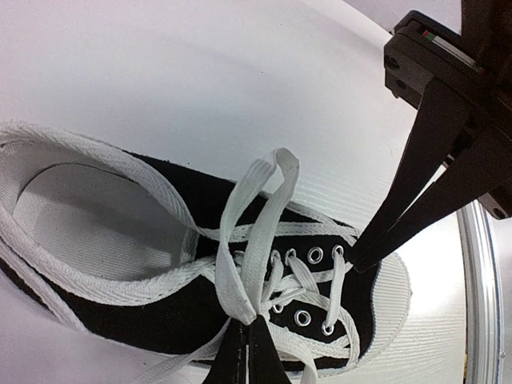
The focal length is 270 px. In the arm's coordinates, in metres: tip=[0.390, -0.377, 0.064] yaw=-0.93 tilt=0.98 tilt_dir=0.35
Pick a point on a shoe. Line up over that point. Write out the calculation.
Shoe: pixel (146, 251)
Spot straight below the gripper: (209, 324)
Gap right in the picture: about -0.039 m
Gap up in the picture: about 0.030 m
Picture right, in the arm's axes = (cos(yaw), sin(yaw)) = (cos(-0.93), sin(-0.93)) = (0.598, -0.802)
Picture up, in the arm's axes = (-sin(yaw), cos(yaw)) = (0.802, 0.598)
Move = gap right * picture right + gap up * picture up = -0.039 * (0.598, -0.802) + 0.030 * (0.802, 0.598) = (0.001, 0.049) m
New position = tip + move = (0.390, -0.377) + (0.001, 0.049) = (0.391, -0.328) m
Distance to move = sqrt(0.001^2 + 0.049^2) = 0.049 m
Lined up before moving (within 0.02 m)? 0.049 >= 0.02, so no
